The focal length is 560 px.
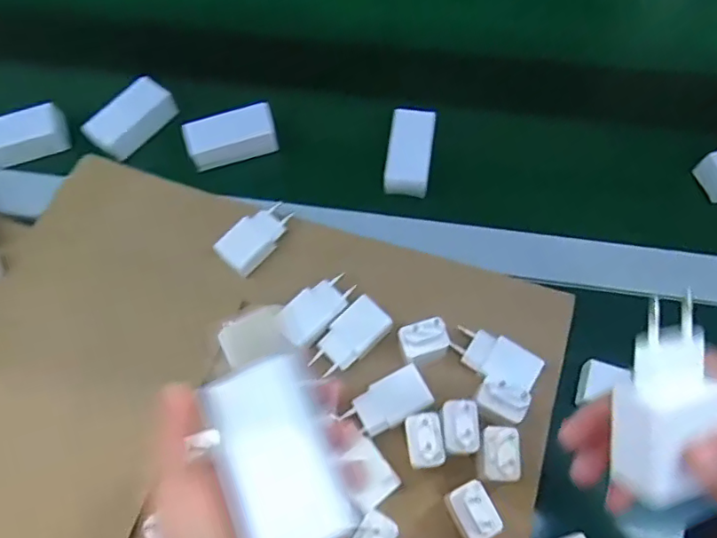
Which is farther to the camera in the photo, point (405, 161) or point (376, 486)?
point (405, 161)

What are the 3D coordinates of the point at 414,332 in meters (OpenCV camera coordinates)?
(0.046, 0.051, 0.453)

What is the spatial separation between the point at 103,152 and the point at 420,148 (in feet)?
1.148

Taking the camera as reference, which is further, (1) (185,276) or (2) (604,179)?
(2) (604,179)

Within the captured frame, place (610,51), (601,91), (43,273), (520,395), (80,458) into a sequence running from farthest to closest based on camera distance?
(610,51), (601,91), (43,273), (80,458), (520,395)

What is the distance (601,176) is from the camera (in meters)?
0.880

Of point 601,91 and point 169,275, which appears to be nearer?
point 169,275

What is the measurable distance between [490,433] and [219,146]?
397 mm

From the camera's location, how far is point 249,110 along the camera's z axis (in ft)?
2.002

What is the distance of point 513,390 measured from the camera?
42.9 cm

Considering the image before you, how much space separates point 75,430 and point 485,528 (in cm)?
37.7

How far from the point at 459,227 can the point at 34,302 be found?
430 mm

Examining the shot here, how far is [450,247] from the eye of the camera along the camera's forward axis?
0.564 meters

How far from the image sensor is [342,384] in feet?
1.614

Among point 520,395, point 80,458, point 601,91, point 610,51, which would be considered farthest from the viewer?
point 610,51

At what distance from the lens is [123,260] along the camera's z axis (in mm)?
592

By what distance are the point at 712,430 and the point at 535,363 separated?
25.3cm

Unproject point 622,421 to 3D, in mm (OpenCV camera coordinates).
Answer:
(112, 64, 235)

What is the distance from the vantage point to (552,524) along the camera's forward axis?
1.615 ft

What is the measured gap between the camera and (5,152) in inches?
24.32

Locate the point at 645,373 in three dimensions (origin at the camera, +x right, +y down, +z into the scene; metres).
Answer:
(0.117, 0.042, 0.226)

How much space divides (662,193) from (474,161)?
314 mm

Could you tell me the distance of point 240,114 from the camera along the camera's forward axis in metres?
0.611
